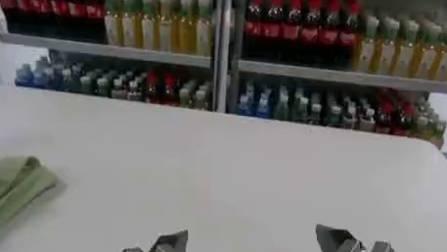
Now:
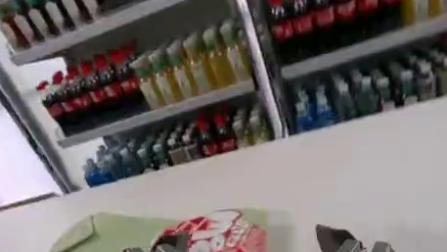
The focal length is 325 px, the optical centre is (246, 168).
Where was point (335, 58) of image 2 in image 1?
[287, 71]
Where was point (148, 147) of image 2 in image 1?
[93, 78]
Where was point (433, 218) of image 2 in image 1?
[265, 194]
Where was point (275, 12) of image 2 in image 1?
[252, 8]
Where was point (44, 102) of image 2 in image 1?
out of view
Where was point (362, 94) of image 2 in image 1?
[297, 110]
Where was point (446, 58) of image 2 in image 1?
[369, 109]
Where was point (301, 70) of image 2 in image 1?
[255, 68]
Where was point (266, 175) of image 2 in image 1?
[176, 132]
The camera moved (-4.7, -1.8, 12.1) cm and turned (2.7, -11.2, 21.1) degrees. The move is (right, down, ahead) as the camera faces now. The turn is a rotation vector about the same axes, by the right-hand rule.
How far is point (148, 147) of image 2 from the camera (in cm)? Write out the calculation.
In image 1: (93, 78)
Lens distortion: small
Corrected for the turn = (93, 78) rotated by (-2.7, 11.2, -21.1) degrees = (147, 145)
Disparity in y = 145 - 147 = -2 px, too small to triangulate
Depth ≈ 138.5 cm
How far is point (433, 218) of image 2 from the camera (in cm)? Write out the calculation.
In image 1: (265, 194)
Lens distortion: small
Corrected for the turn = (265, 194) rotated by (-2.7, 11.2, -21.1) degrees = (341, 189)
Disparity in x = 341 - 433 = -92 px
Pixels from centre = 341 - 246 = 95 px
Depth = (focal length * move right - pixels from centre * move ahead) / disparity = (325 * (-4.7) - 95 * 12.1) / (-92) = (-1527.5 - 1149.5) / (-92) = -2677 / (-92) = 29.1 cm
